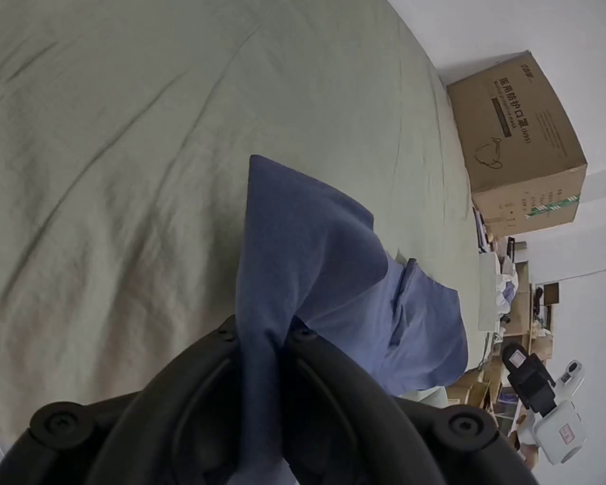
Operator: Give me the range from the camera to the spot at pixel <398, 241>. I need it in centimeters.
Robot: 34.3 centimeters
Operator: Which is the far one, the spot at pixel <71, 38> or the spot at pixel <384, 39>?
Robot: The spot at pixel <384, 39>
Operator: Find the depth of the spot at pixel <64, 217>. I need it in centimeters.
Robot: 9.6 centimeters
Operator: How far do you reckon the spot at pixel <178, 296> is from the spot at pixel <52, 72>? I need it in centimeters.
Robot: 15.3 centimeters
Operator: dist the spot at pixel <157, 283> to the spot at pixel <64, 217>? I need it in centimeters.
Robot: 6.1 centimeters
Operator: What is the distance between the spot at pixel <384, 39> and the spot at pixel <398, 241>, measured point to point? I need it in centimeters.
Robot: 47.2 centimeters
